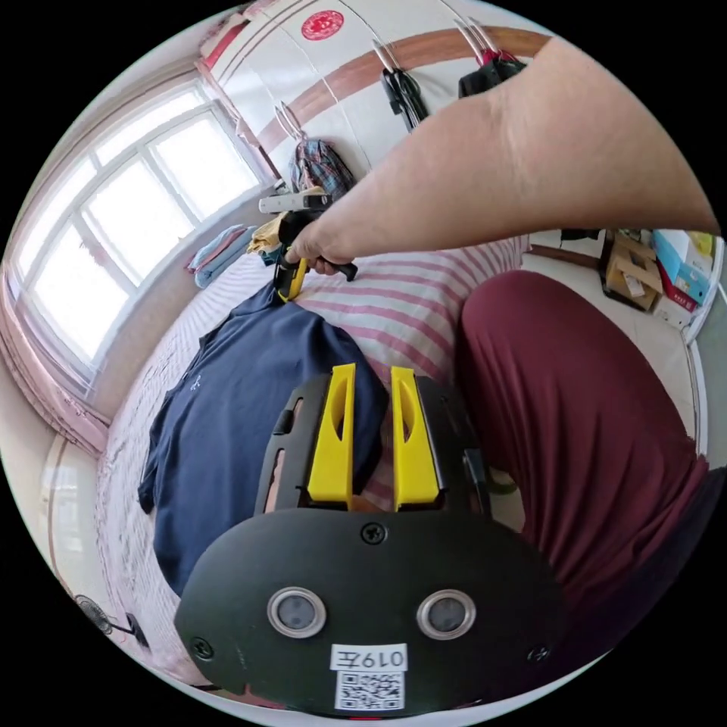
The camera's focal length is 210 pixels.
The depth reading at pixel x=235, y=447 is 212 millimeters.
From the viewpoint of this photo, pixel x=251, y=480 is 180 millimeters away.
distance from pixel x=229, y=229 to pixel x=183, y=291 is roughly 623 millimeters
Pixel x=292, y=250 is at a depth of 284 millimeters.
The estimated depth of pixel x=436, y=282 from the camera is 244 millimeters.
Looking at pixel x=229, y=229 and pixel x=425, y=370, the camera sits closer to pixel x=425, y=370.
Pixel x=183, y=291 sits 1224 millimeters from the camera.
